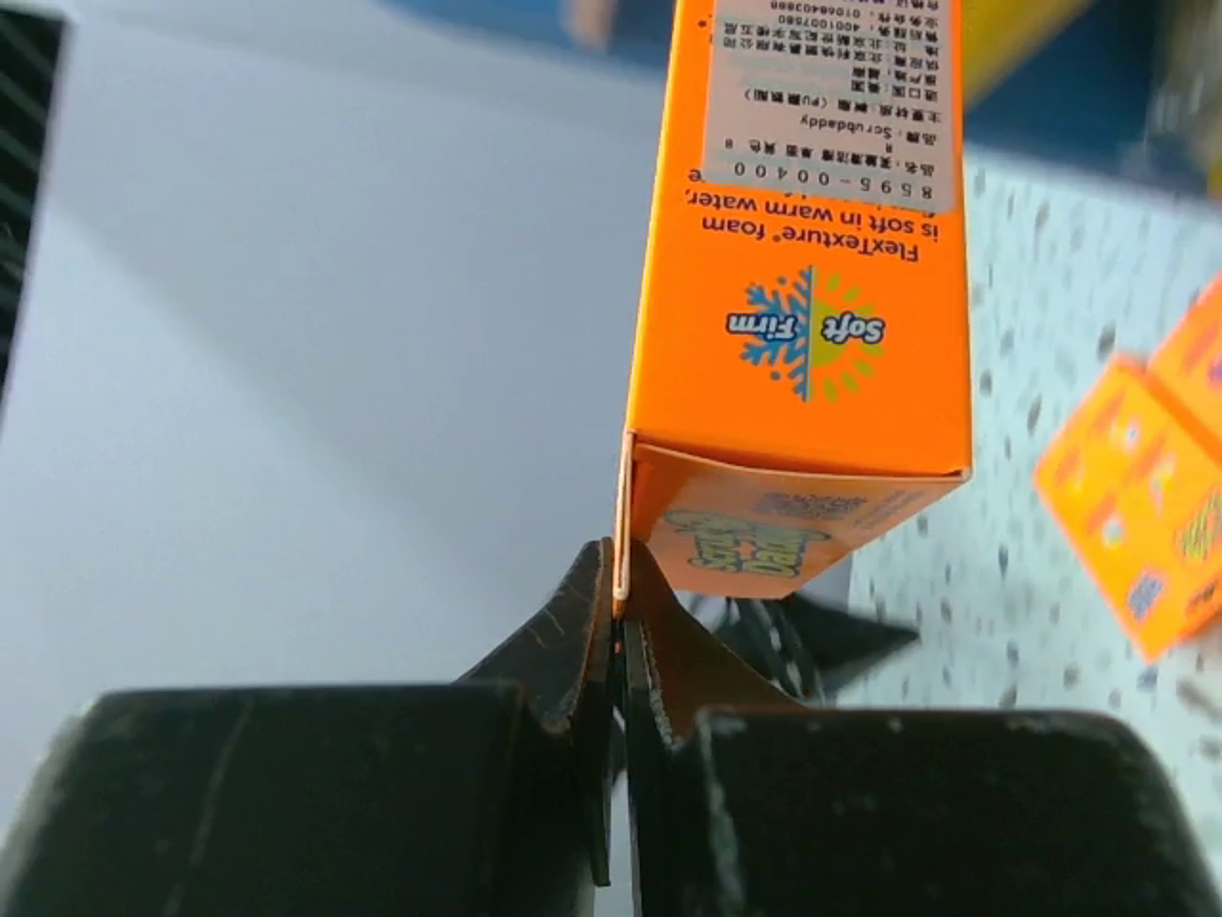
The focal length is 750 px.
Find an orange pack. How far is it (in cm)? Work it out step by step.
Pixel: (799, 400)
Opposite edges: (642, 298), (965, 298)
Size in the image = 965 - 642 = 323 px
True size: about 4.5 cm
Distance = focal length * true size / size in the image = 750 * 4.5 / 323 = 10.4 cm
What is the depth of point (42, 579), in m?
0.744
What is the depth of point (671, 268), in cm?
10.6
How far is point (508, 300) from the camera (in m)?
0.838
